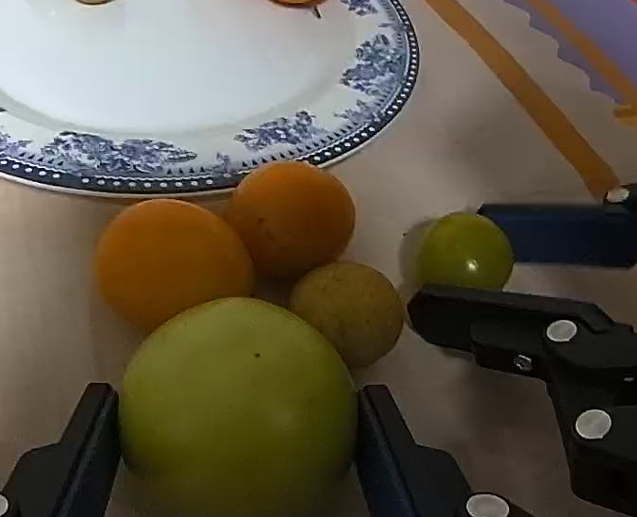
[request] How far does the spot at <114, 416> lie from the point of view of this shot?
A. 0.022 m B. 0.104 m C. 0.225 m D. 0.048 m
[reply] B. 0.104 m
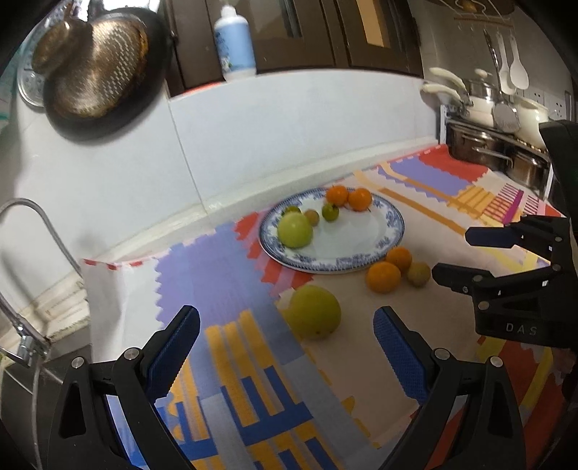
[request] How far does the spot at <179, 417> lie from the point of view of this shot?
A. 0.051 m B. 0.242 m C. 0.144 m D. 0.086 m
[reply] C. 0.144 m
